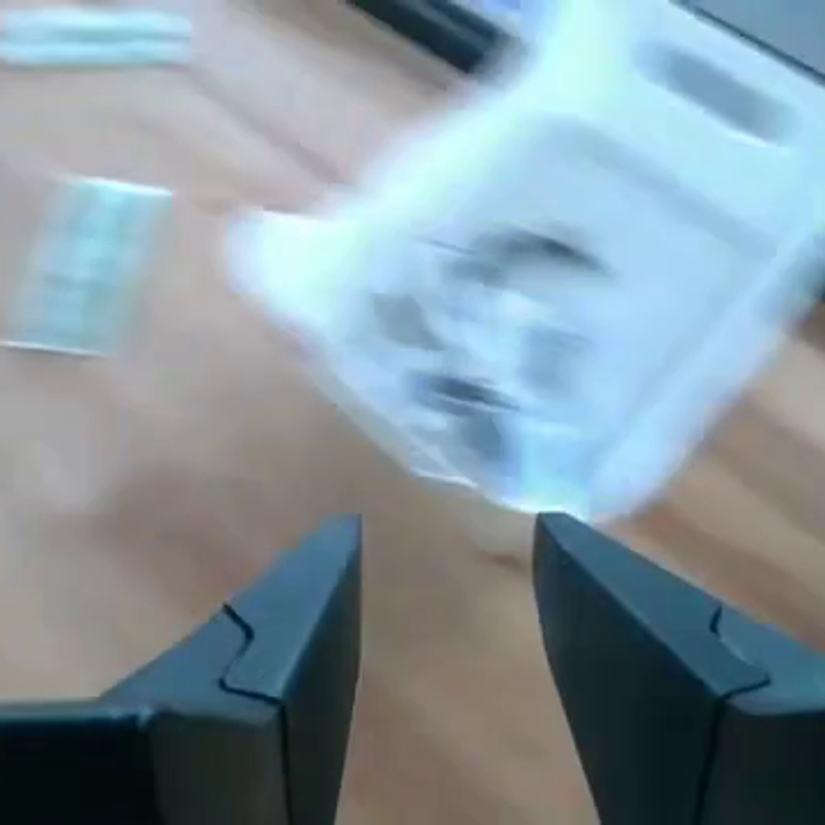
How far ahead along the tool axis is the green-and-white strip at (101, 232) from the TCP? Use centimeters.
23.3 centimeters more.
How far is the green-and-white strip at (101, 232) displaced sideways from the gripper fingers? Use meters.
That's 0.136 meters left.
